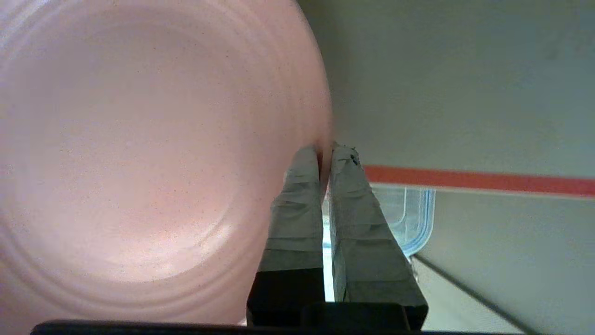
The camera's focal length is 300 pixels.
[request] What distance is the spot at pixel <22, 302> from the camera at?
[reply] 16.1 cm
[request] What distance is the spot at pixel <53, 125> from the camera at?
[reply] 17.2 cm
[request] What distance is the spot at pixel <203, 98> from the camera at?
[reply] 17.0 cm
